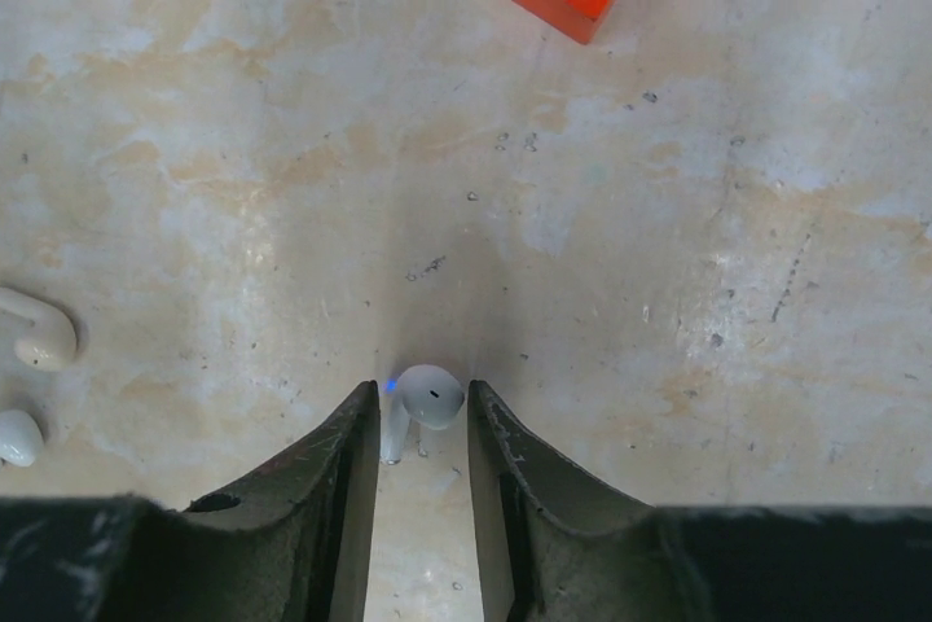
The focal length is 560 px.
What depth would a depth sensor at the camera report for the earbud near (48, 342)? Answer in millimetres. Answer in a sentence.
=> The distance between the lens and the earbud near (48, 342) is 161 millimetres.
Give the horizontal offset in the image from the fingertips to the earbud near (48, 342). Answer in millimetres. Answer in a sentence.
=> With respect to the gripper tips, the lateral displacement of the earbud near (48, 342) is 110 millimetres to the left.
